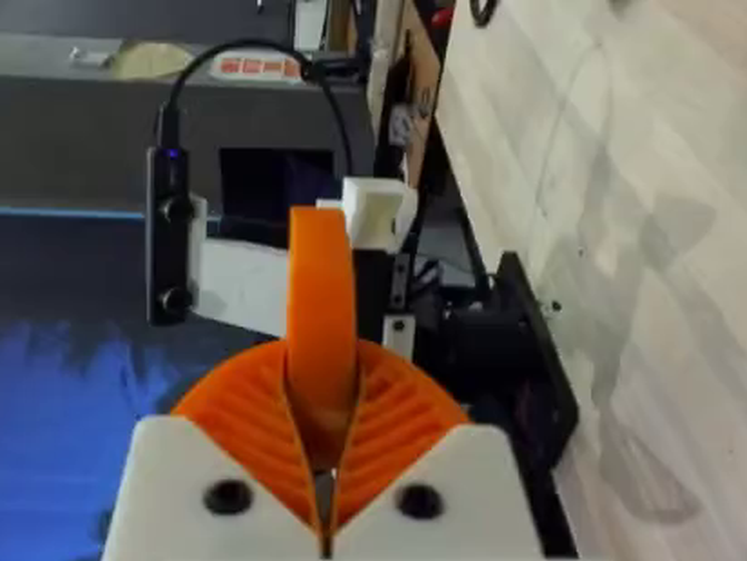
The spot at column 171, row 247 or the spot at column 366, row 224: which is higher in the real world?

It's the spot at column 171, row 247.

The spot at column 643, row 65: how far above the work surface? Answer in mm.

It's 0 mm up.

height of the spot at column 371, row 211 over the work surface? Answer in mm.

It's 168 mm up.

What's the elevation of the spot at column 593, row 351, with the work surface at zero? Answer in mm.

Its height is 0 mm.

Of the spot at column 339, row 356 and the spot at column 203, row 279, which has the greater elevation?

The spot at column 203, row 279 is higher.

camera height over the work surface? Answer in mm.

It's 212 mm up.

